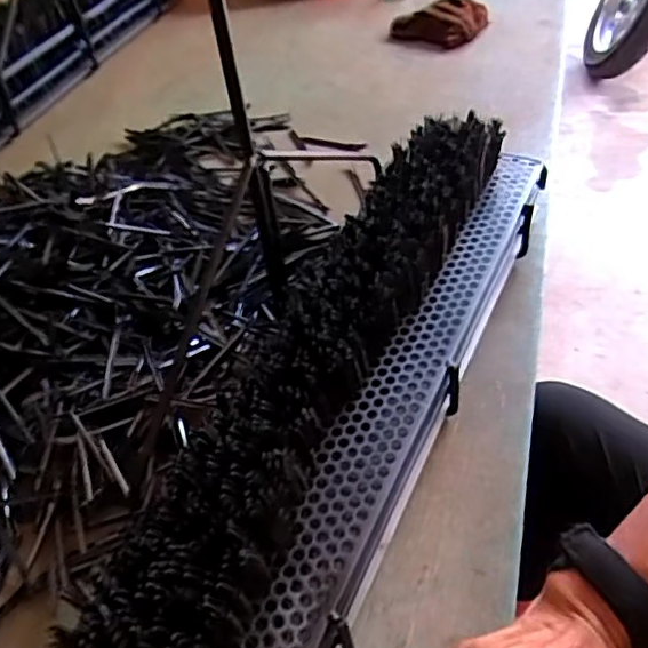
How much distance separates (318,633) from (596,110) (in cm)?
183.0

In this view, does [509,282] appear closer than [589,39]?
Yes

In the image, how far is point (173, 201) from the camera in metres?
0.764

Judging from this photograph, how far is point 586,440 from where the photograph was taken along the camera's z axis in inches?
25.64

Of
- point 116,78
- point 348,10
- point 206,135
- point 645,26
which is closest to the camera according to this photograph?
point 206,135

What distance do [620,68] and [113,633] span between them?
2.038 metres

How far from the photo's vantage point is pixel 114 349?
618mm

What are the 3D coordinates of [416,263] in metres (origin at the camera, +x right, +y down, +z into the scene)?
(0.074, -0.048, 0.543)

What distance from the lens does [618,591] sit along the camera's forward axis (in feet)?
1.153

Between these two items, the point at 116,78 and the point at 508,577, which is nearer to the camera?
the point at 508,577

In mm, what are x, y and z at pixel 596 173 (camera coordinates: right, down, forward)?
(673, -373, 1697)

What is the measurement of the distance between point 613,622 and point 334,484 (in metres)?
0.189

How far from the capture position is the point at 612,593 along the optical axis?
351mm

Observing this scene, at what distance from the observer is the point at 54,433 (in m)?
0.562

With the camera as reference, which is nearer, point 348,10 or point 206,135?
point 206,135

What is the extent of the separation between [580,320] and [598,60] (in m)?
0.950

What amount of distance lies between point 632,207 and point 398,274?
1278 millimetres

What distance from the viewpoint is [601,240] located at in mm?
1520

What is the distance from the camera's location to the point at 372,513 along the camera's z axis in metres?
0.449

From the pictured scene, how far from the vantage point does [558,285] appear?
4.775ft

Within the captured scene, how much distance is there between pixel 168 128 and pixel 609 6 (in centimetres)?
151.5

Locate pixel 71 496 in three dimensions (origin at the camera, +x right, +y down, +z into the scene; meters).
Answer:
(-0.202, 0.138, 0.544)

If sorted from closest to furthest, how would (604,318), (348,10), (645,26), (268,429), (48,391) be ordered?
(268,429) → (48,391) → (348,10) → (604,318) → (645,26)
